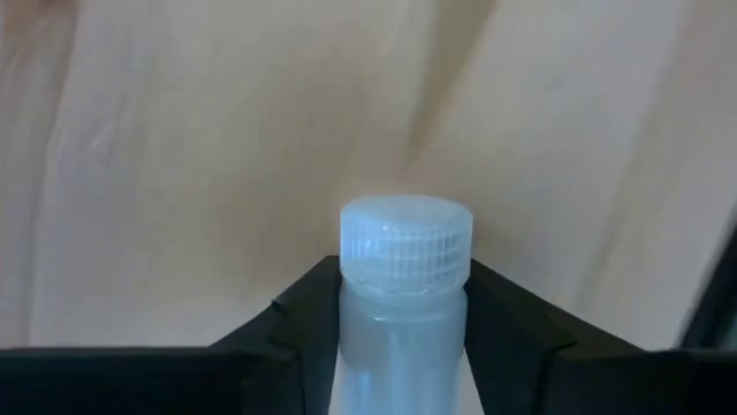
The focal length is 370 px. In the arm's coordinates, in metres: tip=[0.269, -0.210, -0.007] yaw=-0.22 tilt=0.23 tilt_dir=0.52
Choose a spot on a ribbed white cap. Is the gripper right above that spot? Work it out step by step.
Ribbed white cap: at (405, 242)
Going straight down, the gripper lands at: (405, 275)
Error right in the picture ≈ -0.007 m
Error up in the picture ≈ 0.017 m
Picture right, in the arm's axes = (cos(yaw), sin(yaw)) = (cos(-0.22), sin(-0.22)) = (0.976, -0.218)
Picture up, in the arm's axes = (-sin(yaw), cos(yaw)) = (0.218, 0.976)
Move = error right * picture right + error up * picture up = -0.007 * (0.976, -0.218) + 0.017 * (0.218, 0.976) = (-0.003, 0.018) m
New position = tip + move = (0.269, -0.210) + (-0.003, 0.018) = (0.266, -0.192) m
Distance to move = sqrt((-0.003)^2 + 0.018^2) = 0.018 m
Lined up (within 0.02 m)? 0.018 < 0.02, so yes
